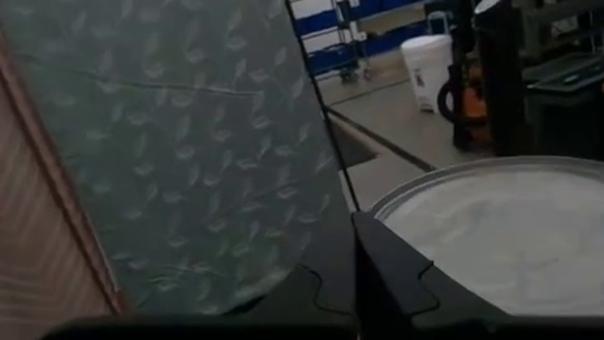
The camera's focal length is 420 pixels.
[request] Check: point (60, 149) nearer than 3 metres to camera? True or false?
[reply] true
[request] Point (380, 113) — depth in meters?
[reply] 3.82
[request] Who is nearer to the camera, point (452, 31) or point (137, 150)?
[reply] point (137, 150)
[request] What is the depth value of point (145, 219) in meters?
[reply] 1.47
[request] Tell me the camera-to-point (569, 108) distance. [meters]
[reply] 1.75
